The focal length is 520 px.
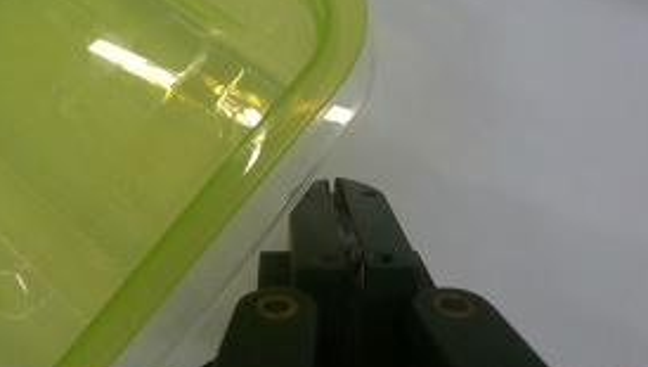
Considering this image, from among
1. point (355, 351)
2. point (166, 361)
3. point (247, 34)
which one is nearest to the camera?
point (355, 351)

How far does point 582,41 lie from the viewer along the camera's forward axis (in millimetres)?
144

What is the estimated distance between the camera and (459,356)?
0.06 metres

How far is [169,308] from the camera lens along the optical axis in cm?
12.5

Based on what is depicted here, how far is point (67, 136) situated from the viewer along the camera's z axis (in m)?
0.14

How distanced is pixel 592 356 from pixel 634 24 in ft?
0.29

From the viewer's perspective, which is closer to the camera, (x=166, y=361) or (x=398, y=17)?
(x=166, y=361)

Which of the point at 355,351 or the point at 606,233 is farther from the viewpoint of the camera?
the point at 606,233

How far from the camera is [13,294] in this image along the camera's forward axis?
0.434 ft

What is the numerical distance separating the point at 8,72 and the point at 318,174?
106 millimetres

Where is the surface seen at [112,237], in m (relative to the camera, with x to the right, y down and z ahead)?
(-0.057, 0.015, 0.133)

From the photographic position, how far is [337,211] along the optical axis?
96 mm

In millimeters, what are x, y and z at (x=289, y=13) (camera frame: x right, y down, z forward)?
(-10, -49, 149)

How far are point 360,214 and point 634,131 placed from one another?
8.8cm

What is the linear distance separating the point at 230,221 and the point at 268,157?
0.02m

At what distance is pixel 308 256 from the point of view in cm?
7.9

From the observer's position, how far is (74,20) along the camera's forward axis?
0.516ft

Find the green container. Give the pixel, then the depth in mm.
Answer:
[24,147], 146 mm
